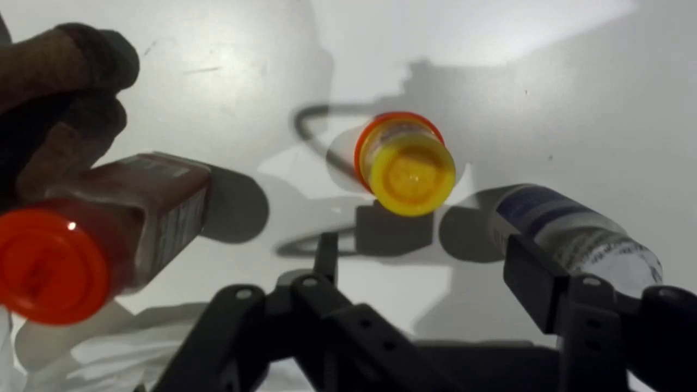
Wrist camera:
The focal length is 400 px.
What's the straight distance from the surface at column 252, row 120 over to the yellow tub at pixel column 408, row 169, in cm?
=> 10.0 cm
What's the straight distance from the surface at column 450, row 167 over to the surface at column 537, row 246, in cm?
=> 5.0 cm
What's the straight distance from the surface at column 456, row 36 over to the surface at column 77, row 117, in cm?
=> 20.5 cm
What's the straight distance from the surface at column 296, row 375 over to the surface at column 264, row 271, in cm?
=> 7.4 cm
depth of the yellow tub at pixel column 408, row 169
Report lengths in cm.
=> 17.8 cm
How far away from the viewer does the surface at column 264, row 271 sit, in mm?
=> 254 mm
